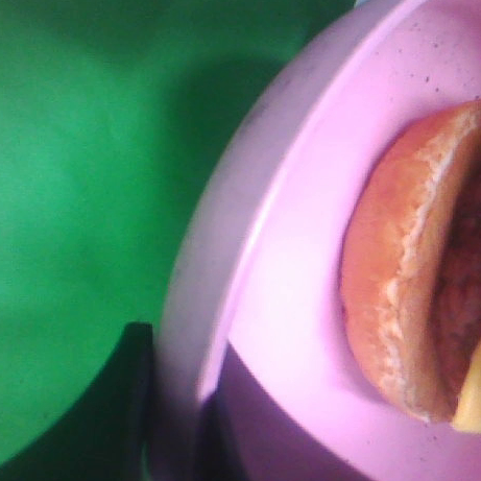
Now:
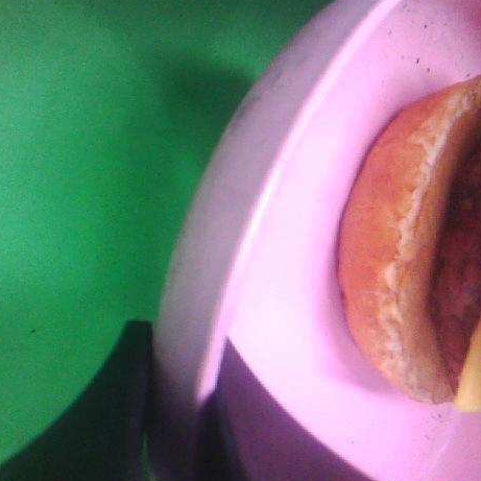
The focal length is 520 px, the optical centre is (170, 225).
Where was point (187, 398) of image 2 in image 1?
moved
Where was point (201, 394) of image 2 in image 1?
moved
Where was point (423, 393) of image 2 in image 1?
moved
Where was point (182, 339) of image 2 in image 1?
moved
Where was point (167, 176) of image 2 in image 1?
[97, 271]
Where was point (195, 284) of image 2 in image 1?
moved
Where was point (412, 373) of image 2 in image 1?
moved
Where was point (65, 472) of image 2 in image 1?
on the gripper
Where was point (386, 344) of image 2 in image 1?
moved
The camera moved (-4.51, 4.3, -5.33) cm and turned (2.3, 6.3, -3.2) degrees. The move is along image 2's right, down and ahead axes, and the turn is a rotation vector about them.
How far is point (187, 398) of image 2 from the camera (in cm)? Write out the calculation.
Match in image 1: it moved, so can't triangulate
Depth by eye ~ 8.7 cm
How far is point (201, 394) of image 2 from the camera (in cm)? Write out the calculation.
Match in image 1: it moved, so can't triangulate
Depth by eye ~ 8.6 cm
